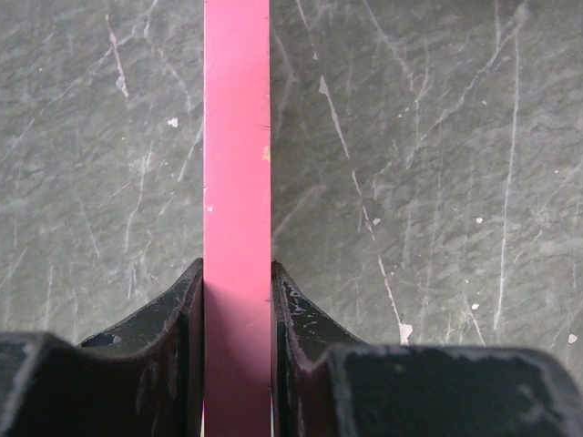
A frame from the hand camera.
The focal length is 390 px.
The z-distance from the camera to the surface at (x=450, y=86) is 455 mm.
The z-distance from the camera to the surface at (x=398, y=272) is 449 mm.
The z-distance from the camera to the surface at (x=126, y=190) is 450 mm.
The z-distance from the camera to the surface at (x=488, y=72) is 456 mm.
